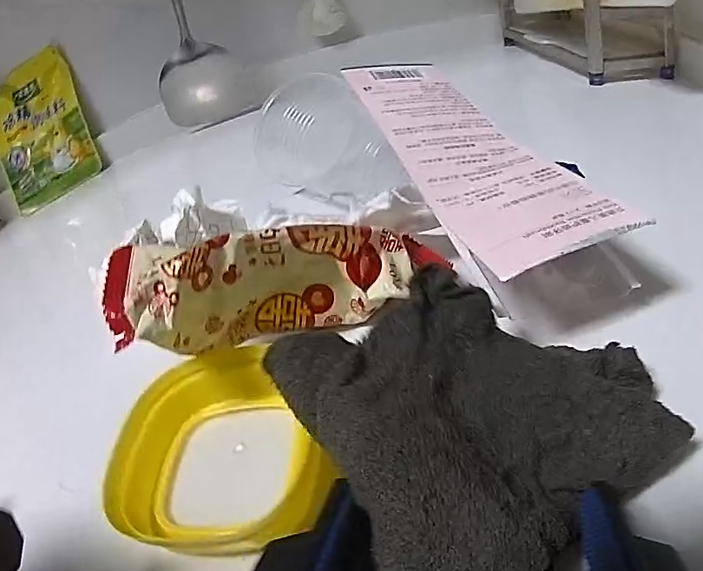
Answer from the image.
What is the depth value of point (187, 292)?
It's 16.0 centimetres away.
In the actual world, point (552, 353) is how far from point (122, 65)?
It's about 59.6 centimetres.
Depth estimate for point (552, 353), please.
Depth: 13.8 centimetres.
